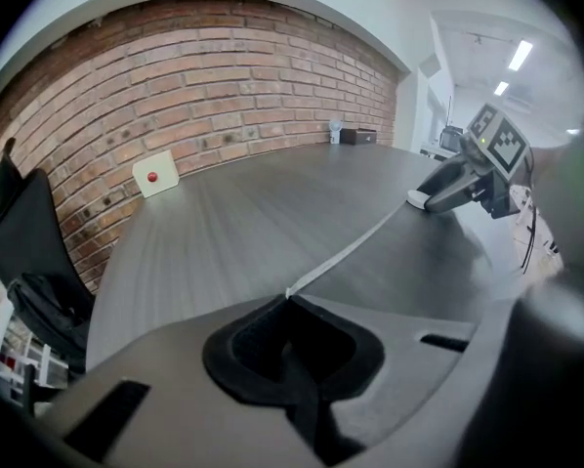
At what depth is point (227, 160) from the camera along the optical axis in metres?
0.501

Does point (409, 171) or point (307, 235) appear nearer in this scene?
point (307, 235)

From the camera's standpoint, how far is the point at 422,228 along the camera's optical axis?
0.549 feet

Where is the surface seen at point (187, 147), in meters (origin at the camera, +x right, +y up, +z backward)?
(-0.363, 0.297, -0.391)

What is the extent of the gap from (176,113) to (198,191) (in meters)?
0.327

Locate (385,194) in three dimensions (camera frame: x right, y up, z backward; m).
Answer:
(0.171, 0.069, -0.238)

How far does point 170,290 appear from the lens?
0.119 metres

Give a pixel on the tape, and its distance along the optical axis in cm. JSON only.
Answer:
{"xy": [336, 257], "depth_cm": 14.6}

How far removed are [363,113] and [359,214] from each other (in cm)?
104.1

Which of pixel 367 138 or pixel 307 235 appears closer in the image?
pixel 307 235

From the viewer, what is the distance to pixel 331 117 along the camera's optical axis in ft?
2.145

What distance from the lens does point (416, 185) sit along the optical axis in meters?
0.274

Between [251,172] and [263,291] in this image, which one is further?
[251,172]

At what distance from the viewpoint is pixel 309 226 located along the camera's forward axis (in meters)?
0.185

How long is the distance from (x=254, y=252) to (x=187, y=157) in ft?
1.652

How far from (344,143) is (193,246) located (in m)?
0.853

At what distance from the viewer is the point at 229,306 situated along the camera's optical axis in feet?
0.365

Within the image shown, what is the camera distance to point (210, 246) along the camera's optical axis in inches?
6.51
